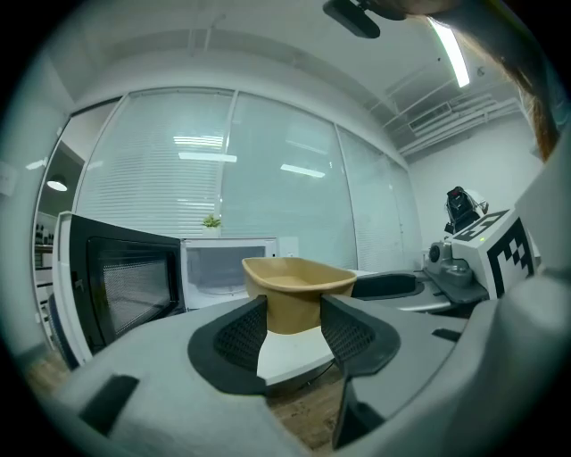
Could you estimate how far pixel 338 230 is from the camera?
1.065 metres

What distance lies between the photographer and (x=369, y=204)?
1.318 meters

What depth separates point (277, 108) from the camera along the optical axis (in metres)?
0.986

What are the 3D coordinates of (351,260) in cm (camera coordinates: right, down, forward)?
(53.2, 26.9, 109.5)

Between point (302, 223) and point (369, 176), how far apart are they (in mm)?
1156

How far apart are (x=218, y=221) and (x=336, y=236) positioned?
0.864 metres

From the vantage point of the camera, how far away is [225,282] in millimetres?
616

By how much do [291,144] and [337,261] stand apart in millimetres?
1017

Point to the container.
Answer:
[294, 285]

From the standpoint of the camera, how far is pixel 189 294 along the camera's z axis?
360mm

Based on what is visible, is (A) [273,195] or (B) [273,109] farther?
(B) [273,109]

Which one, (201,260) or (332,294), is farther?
(201,260)

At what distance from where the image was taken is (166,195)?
590mm

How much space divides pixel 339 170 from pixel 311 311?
1.324 metres

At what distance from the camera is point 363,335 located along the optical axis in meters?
0.051

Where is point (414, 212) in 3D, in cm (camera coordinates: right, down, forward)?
(235.4, -30.9, 202.7)

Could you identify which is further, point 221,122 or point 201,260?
point 221,122

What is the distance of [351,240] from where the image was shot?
1.119 meters
